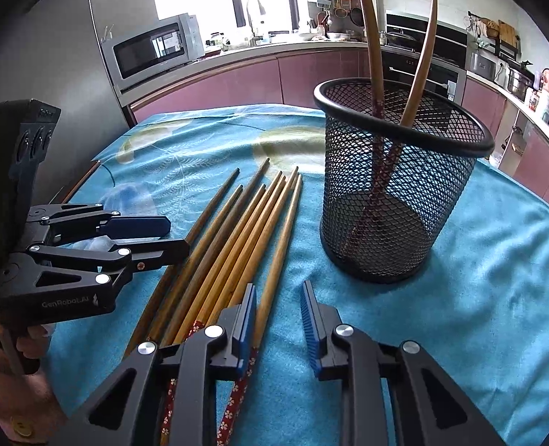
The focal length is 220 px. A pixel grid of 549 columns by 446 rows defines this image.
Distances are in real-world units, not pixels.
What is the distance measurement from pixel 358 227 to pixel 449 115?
0.091 meters

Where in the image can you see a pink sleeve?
(7, 401)

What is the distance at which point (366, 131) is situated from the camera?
0.215 feet

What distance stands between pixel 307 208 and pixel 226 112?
264 millimetres

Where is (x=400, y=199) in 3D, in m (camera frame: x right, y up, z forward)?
(0.052, 0.010, 0.082)

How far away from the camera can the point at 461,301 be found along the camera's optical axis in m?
0.101

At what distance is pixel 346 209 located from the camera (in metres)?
0.106

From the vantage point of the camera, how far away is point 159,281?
0.458 feet

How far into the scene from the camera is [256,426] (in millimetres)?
77

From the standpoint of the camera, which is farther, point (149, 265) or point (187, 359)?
point (149, 265)

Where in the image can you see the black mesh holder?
[402,209]

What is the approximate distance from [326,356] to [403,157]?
0.248ft

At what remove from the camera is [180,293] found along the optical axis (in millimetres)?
135

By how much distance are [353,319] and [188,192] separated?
0.183 metres

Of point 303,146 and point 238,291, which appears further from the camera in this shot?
point 303,146

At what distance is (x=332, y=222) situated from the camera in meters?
0.126

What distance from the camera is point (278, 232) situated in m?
0.162

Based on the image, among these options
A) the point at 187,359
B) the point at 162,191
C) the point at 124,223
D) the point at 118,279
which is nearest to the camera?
the point at 187,359

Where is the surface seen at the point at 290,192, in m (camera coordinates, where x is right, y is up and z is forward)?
(0.014, 0.026, 0.189)
